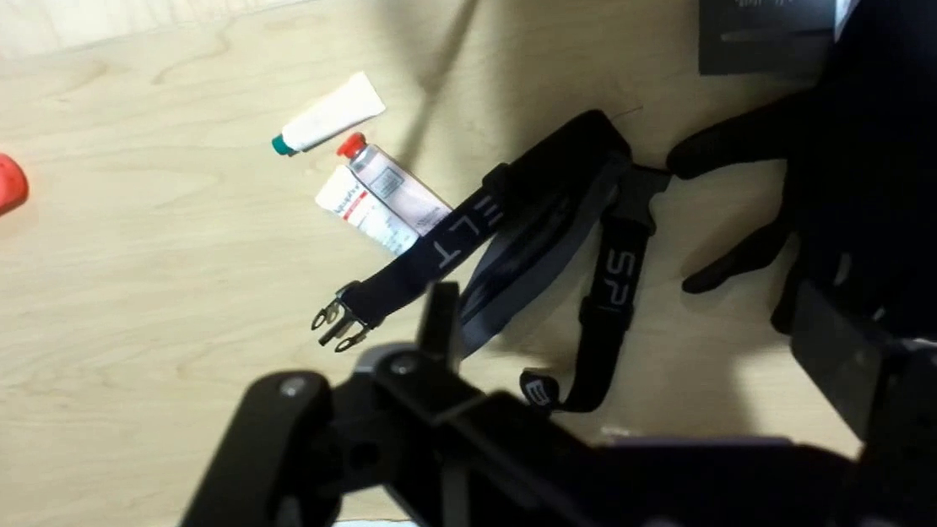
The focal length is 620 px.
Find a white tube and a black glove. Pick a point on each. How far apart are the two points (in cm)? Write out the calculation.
White tube: at (335, 114), depth ≈ 35.3 cm
Black glove: at (882, 141), depth ≈ 28.6 cm
Gap across the image ≈ 27.3 cm
Depth gap = 35.3 - 28.6 = 6.7 cm
Straight-line distance = sqrt(gap across the image^2 + depth gap^2) = sqrt(27.3^2 + 6.7^2) = 28.1 cm
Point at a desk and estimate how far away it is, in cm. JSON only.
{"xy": [140, 303], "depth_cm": 43.5}
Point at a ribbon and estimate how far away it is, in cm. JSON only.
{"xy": [536, 247], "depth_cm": 36.1}
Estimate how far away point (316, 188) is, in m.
0.38
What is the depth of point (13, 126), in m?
0.39
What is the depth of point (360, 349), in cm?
43.0
